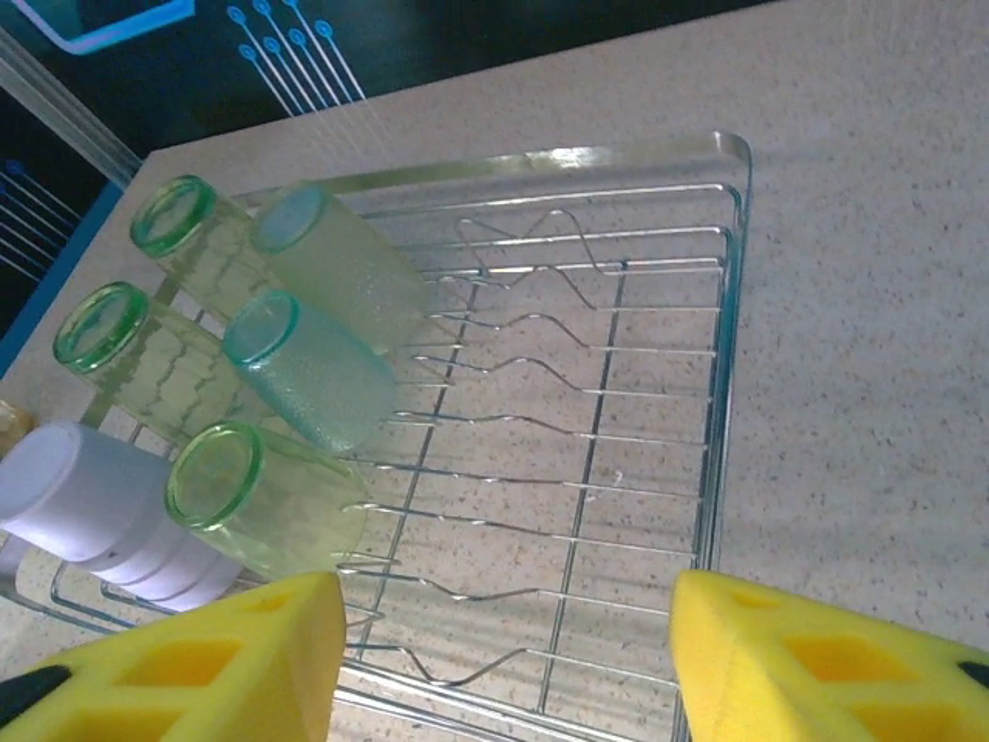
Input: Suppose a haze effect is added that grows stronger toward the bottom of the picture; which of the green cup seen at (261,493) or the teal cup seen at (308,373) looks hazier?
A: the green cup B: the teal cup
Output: A: the green cup
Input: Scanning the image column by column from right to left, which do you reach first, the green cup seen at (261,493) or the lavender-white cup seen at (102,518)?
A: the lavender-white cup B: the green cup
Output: B: the green cup
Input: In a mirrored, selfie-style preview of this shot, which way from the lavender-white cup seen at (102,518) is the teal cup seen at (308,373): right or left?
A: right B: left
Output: B: left
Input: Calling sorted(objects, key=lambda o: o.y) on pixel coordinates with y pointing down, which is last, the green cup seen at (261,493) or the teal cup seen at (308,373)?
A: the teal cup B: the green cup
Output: B: the green cup
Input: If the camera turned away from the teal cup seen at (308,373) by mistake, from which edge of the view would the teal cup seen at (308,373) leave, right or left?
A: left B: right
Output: A: left
